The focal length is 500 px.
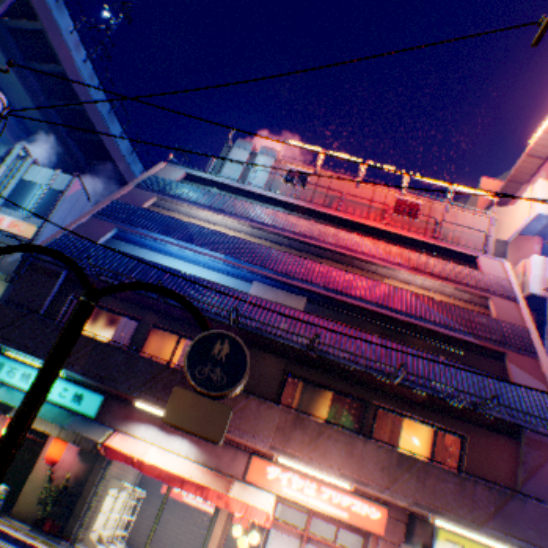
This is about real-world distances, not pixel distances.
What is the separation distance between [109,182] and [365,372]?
37.5 meters

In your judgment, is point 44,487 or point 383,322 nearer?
point 44,487

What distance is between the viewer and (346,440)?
14.8m

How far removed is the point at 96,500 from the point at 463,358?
44.4 feet

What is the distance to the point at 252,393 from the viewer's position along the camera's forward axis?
1651 centimetres

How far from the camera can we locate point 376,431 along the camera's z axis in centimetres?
1666

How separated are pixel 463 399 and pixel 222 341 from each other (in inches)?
521

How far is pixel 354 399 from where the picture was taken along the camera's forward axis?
55.9 feet

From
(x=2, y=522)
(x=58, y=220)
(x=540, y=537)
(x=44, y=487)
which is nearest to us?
(x=2, y=522)

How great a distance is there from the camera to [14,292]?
16.1m

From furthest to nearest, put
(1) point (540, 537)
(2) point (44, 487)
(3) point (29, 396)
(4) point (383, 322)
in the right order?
(4) point (383, 322)
(2) point (44, 487)
(1) point (540, 537)
(3) point (29, 396)

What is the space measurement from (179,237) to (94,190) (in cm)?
2966

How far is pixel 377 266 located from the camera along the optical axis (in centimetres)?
2224

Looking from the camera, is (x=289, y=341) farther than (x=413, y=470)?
Yes

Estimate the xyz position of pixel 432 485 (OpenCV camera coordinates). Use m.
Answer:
(4.18, 5.67, 14.48)

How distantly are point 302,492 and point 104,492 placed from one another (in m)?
6.34

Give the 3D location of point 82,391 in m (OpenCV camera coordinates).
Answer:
(-6.17, 3.73, 15.79)

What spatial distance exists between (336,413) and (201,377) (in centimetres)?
1338

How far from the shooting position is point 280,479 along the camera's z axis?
15168 mm

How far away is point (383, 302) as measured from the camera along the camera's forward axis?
1929cm

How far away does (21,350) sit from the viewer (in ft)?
49.9

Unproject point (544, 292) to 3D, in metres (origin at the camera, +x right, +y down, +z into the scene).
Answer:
(11.98, 0.75, 23.97)
